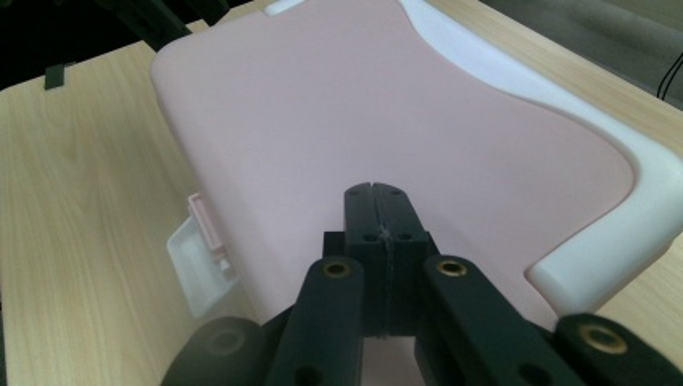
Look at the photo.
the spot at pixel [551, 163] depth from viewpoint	12.5cm.
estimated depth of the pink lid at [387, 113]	14.1cm.
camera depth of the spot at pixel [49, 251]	28.7cm.
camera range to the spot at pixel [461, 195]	10.8cm.
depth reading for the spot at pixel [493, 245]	10.2cm.
